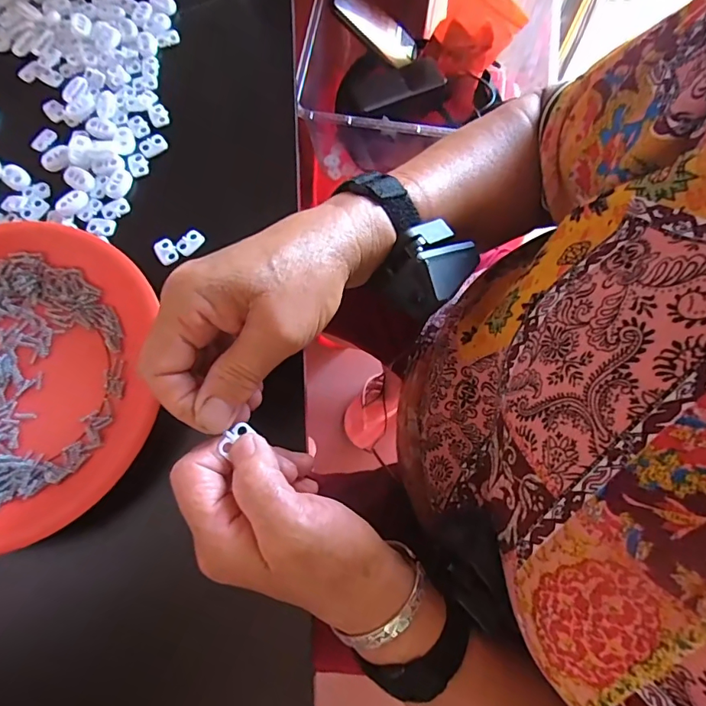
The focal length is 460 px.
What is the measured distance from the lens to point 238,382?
0.214m

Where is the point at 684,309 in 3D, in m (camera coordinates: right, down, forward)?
(0.124, -0.016, 0.173)

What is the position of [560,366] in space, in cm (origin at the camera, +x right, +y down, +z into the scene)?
(9.6, 0.6, 21.4)

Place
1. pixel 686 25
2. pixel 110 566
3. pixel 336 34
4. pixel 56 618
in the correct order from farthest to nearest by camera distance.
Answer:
pixel 336 34
pixel 110 566
pixel 56 618
pixel 686 25

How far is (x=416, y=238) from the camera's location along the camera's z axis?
25.0 cm

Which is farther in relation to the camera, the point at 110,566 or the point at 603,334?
the point at 110,566

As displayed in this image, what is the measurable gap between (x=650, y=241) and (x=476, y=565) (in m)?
0.172

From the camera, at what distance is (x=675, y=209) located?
0.615 ft

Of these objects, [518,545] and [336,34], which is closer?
[518,545]

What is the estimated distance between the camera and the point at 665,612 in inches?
6.74

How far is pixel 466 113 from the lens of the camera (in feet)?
2.299

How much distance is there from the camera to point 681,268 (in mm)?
172

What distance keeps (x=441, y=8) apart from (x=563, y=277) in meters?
0.654

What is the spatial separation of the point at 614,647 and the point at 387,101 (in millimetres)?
653

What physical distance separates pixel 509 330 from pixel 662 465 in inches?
3.87

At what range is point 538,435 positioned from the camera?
0.728 feet

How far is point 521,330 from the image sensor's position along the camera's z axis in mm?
236

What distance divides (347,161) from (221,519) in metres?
0.568

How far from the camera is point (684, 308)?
17.3cm

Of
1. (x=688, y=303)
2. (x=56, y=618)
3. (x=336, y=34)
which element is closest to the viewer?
(x=688, y=303)

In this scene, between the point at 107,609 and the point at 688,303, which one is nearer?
the point at 688,303

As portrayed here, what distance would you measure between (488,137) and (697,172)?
148mm

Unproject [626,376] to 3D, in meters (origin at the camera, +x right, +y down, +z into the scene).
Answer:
(0.112, 0.010, 0.190)
